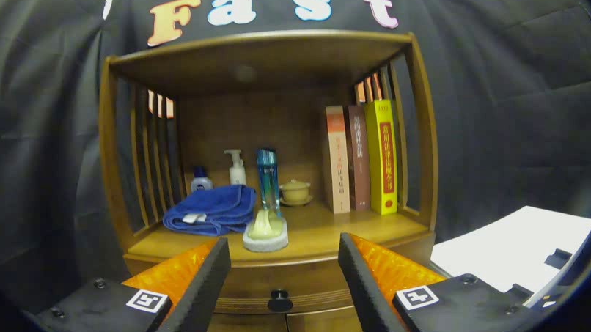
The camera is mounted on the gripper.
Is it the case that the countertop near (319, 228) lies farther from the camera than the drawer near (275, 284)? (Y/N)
Y.
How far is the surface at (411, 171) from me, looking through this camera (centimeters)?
96.5 centimeters.
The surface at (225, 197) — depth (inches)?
20.0 inches.
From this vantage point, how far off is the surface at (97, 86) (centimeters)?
82.7 centimeters.
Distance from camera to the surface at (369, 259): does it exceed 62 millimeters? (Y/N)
Y.
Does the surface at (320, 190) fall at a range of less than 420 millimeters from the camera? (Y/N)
N.
